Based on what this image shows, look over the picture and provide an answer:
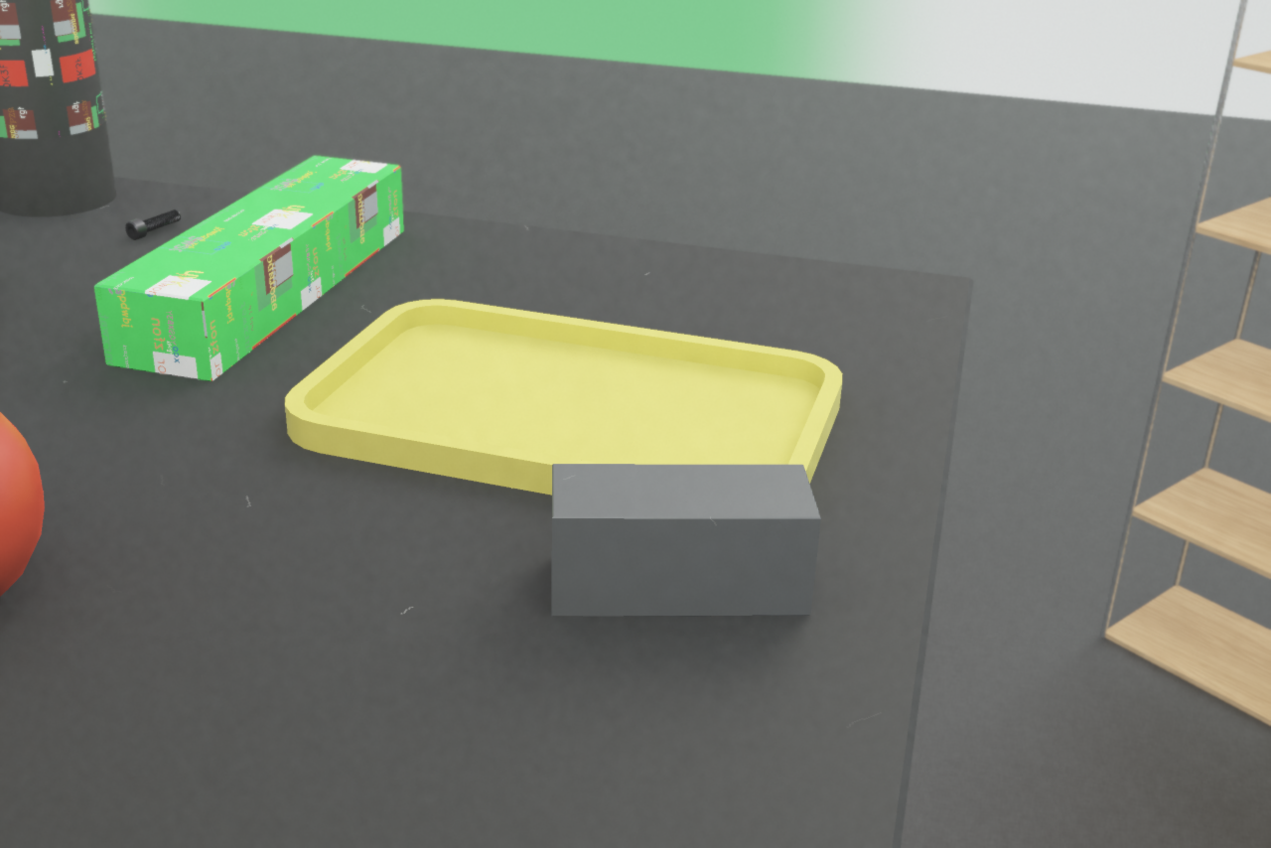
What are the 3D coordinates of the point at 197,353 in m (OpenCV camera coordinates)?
(-0.168, -0.027, 0.537)

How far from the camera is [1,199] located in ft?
2.31

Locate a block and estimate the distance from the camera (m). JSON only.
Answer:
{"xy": [682, 539], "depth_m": 0.400}

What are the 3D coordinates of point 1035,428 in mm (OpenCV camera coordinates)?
(732, 8, 2576)

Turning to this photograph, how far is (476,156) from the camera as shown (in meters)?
3.99

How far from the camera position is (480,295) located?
0.63 metres

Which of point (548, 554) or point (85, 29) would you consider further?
point (85, 29)

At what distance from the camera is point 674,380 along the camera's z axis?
1.800ft

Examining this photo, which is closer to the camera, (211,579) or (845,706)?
(845,706)

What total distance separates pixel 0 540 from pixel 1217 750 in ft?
5.65

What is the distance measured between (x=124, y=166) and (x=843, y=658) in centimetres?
378.1

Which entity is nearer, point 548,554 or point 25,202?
point 548,554

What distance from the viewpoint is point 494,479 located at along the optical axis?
18.79 inches

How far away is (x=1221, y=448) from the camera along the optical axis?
2.53m

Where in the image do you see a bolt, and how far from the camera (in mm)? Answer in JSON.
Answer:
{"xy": [149, 224], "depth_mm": 681}

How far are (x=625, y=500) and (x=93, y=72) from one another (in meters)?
0.44

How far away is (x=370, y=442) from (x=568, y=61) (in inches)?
188.03

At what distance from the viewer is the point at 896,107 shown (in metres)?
4.62

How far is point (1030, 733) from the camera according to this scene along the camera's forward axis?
180.4cm
